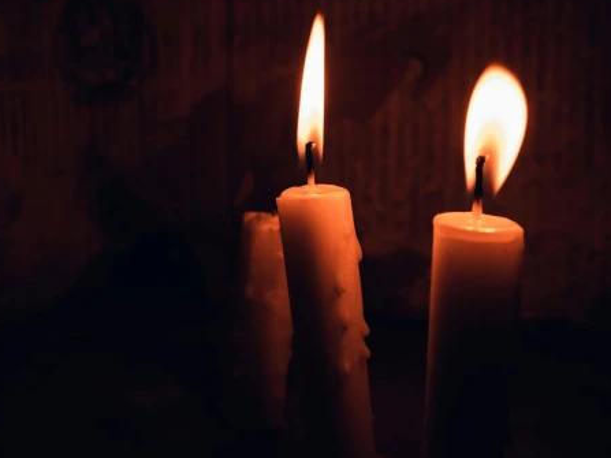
**which is nearer, the orange flame at pixel (312, 93) or the candle wick at pixel (477, 187)
Answer in a sentence.**
Between the orange flame at pixel (312, 93) and the candle wick at pixel (477, 187), the one more in the foreground is the candle wick.

**How much jaw opening does the orange flame at pixel (312, 93) require? Answer in a sentence.**
From the image, the width of the orange flame at pixel (312, 93) is estimated at 6 millimetres.

**Tell me which is bigger: the orange flame at pixel (312, 93) or the candle wick at pixel (477, 187). Answer in a sentence.**
Between the orange flame at pixel (312, 93) and the candle wick at pixel (477, 187), the physically larger object is the orange flame.

